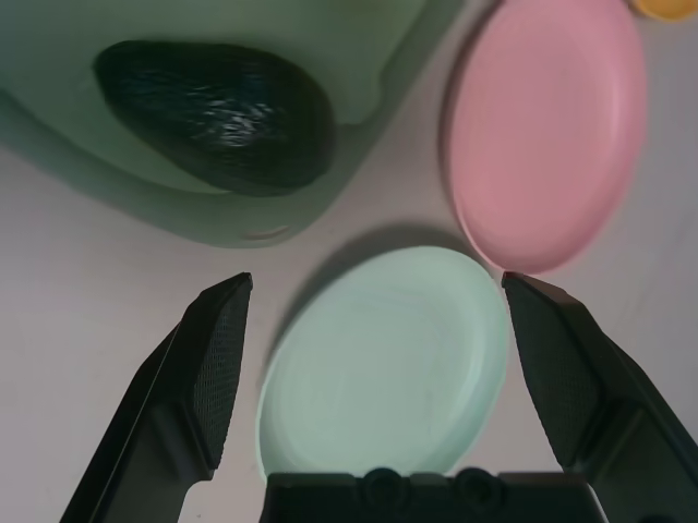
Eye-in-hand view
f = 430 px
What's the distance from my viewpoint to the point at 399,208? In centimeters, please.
Somewhere near 24.5 cm.
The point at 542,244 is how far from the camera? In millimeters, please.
It's 294 mm away.
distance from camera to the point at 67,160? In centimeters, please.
Roughly 17.4 cm from the viewpoint.
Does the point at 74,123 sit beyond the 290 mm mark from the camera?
No.
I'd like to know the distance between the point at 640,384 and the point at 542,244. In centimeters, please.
Best guess: 23.8 cm.
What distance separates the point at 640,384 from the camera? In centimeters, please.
It's roughly 7.4 cm from the lens.
